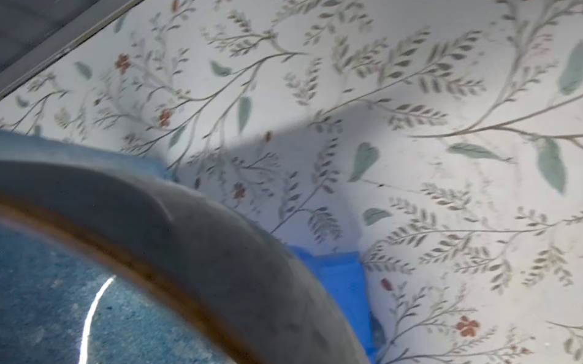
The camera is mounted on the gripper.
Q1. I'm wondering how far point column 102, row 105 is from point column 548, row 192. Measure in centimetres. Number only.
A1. 42.2

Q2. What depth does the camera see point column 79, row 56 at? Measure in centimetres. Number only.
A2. 49.6

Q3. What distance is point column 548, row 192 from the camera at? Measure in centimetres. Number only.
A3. 23.0

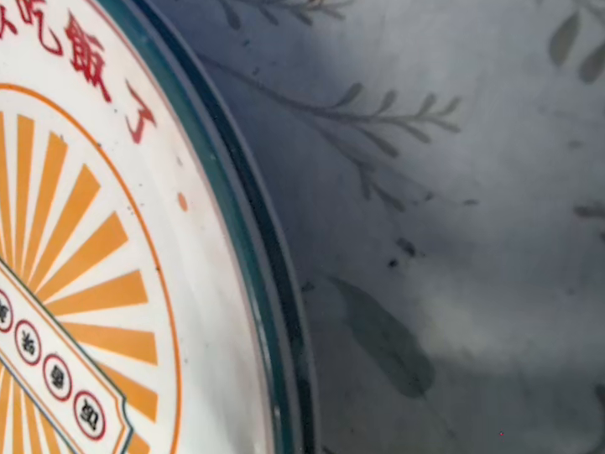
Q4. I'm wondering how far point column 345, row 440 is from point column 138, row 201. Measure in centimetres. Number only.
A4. 6.4

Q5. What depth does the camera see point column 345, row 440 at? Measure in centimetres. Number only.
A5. 12.2

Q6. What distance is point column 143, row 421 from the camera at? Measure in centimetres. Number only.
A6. 13.2

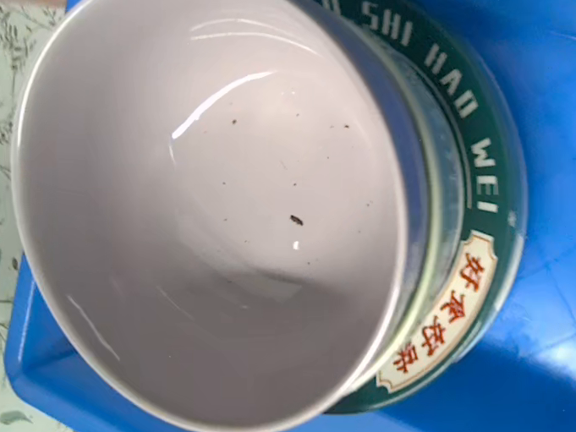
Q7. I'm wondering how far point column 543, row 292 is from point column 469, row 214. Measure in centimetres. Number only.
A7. 6.1

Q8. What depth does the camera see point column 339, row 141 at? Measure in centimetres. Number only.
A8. 24.0

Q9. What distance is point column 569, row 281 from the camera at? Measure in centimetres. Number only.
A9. 26.2

